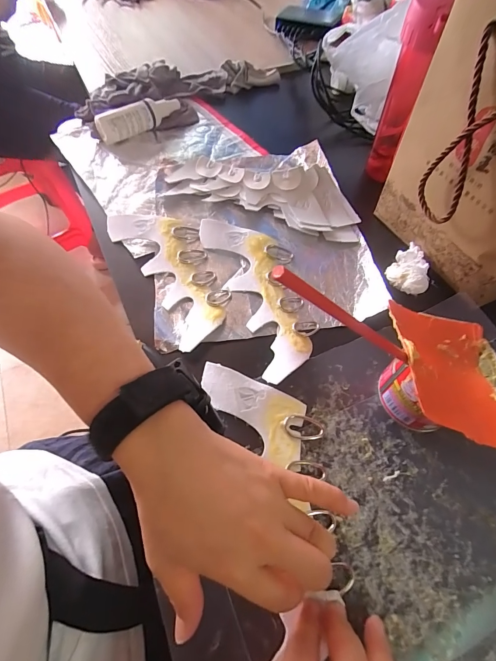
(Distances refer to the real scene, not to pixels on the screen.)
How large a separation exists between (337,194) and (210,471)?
0.378 m

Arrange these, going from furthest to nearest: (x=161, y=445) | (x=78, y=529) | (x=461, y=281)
(x=461, y=281), (x=78, y=529), (x=161, y=445)

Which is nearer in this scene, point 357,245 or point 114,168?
point 357,245

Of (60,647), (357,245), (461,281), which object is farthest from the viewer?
(357,245)

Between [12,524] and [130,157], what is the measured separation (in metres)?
0.471

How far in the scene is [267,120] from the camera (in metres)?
0.613

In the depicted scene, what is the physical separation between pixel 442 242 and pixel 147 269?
0.315 meters

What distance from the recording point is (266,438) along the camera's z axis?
0.282 m

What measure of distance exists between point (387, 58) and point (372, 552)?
0.636 metres

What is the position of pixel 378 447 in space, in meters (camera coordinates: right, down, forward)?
(0.108, 0.096, 0.286)

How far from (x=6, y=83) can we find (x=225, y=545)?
3.863ft

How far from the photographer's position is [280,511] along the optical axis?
20.3cm

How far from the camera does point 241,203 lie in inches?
17.06

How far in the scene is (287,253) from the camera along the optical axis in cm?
39.3

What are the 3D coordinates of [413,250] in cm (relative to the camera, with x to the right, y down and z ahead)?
(18.3, -8.9, 37.7)

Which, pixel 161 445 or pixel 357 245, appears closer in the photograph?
pixel 161 445

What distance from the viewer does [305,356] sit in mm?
320

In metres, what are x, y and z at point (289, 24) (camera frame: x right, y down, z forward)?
(0.084, -0.627, 0.693)

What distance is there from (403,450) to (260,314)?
17.5 centimetres

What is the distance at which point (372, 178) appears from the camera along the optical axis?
0.487 m

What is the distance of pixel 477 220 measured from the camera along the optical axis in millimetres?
308

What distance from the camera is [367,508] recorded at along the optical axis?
26.2cm

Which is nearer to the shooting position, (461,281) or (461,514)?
(461,514)
